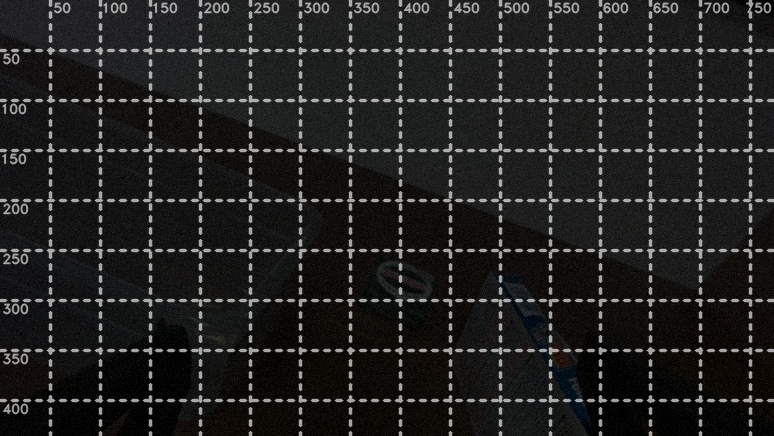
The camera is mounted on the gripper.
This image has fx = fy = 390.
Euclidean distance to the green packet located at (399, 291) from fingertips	10.3 inches
